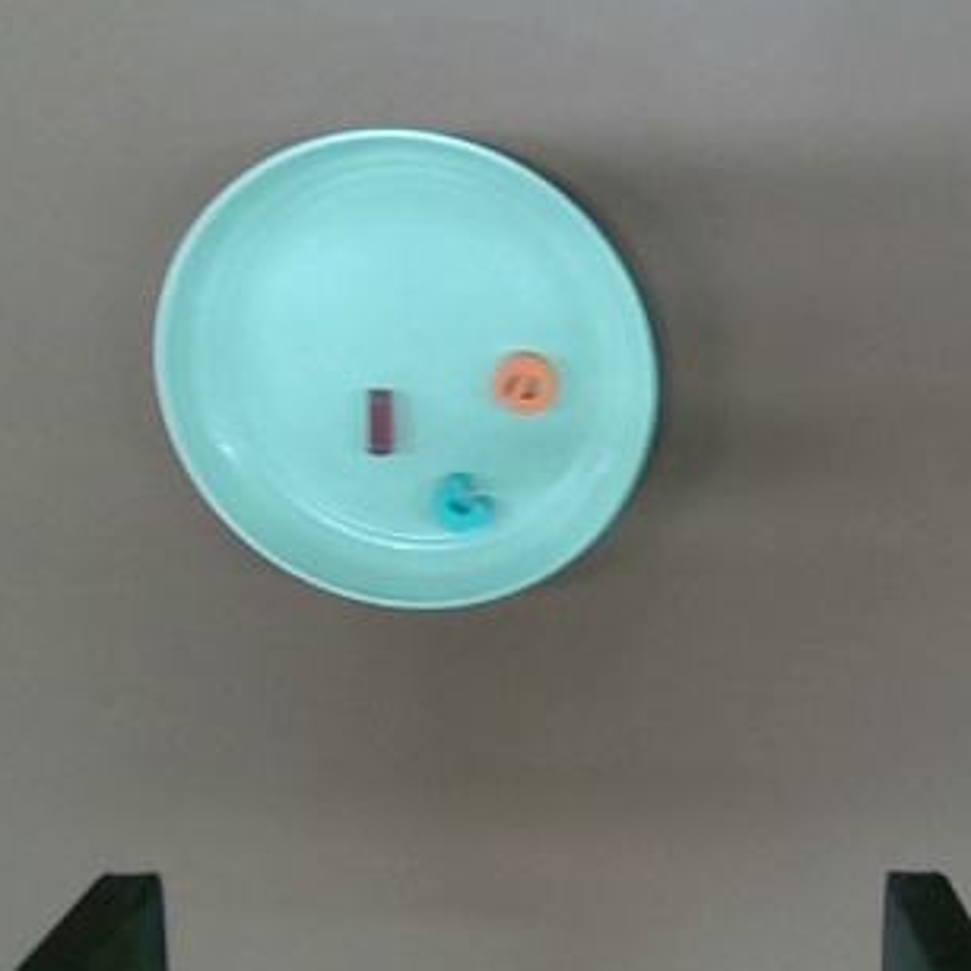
(1) How wide should I open the fingers to get around the green plate (centimeters)? A rough figure will do.
Solution: 20 cm.
(2) Tell me the distance between the camera and the green plate. (Unit: centimeters) A rough figure will do.
Solution: 49 cm.
